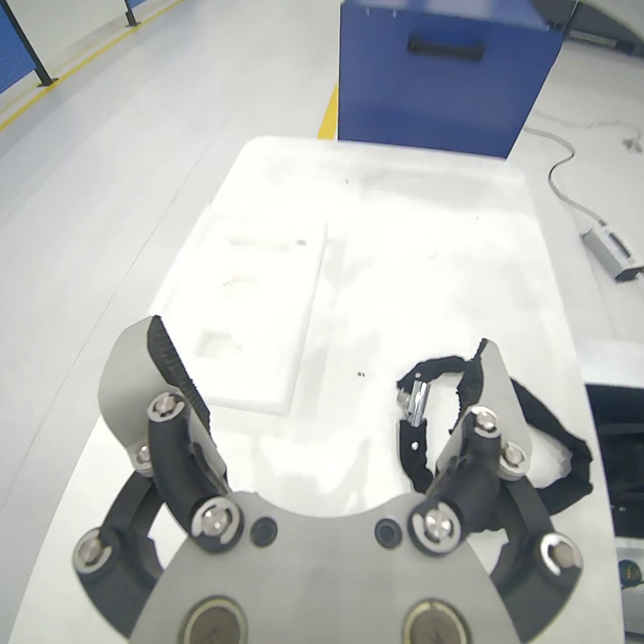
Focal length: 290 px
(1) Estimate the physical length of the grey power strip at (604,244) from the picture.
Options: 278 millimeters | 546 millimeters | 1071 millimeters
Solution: 278 millimeters
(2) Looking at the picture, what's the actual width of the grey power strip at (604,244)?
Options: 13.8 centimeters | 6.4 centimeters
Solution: 13.8 centimeters
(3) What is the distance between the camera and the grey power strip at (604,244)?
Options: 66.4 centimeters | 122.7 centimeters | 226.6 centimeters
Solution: 122.7 centimeters
